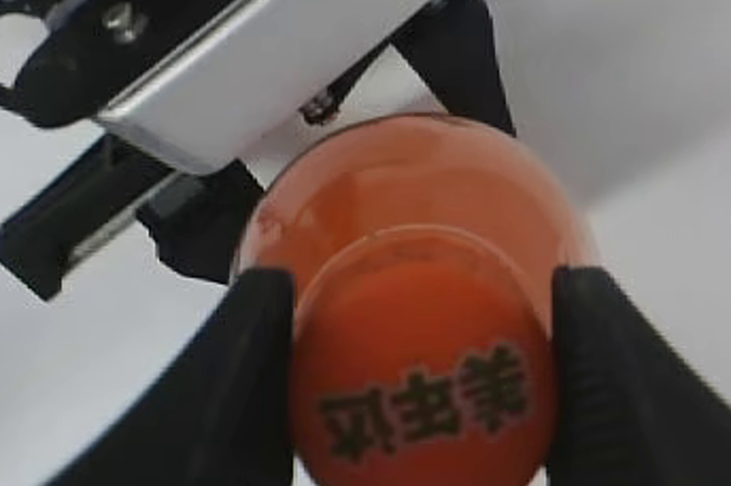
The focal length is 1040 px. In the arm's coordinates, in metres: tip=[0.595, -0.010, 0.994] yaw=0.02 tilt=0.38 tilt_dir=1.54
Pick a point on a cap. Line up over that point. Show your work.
Cap: at (421, 406)
Going straight down, the gripper lands at: (425, 351)
Gap right in the image ≈ -0.001 m
Gap up in the image ≈ -0.002 m
Image right, in the arm's axes = (cos(yaw), sin(yaw)) = (cos(0.02), sin(0.02)) = (1.000, 0.020)
Image up, in the arm's axes = (-sin(yaw), cos(yaw)) = (-0.020, 1.000)
Move = gap right * image right + gap up * image up = -0.001 * (1.000, 0.020) + (-0.002) * (-0.020, 1.000) = (-0.001, -0.002) m
Goal = tip + move = (0.595, -0.010) + (-0.001, -0.002) = (0.594, -0.012) m
Length of the move = sqrt((-0.001)^2 + (-0.002)^2) = 0.002 m
Already lined up (within 0.02 m)? 0.002 < 0.02, so yes
